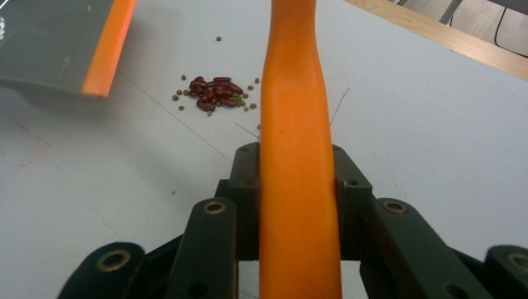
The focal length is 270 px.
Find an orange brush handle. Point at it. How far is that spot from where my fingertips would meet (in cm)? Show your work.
Where the fingertips would meet: at (284, 165), depth ≈ 11.2 cm
Orange brush handle: at (299, 233), depth ≈ 7.4 cm
Ahead = object depth − fingertip depth = 7.4 − 11.2 = -3.8 cm
Right of the fingertips ≈ 0.1 cm
Down from the fingertips ≈ 1.7 cm
Straight-line distance = √(ahead² + right² + down²) = √((-3.8)² + 0.1² + 1.7²) = 4.2 cm
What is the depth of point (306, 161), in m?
0.085
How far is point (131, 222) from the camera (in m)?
0.183
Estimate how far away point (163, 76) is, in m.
0.264
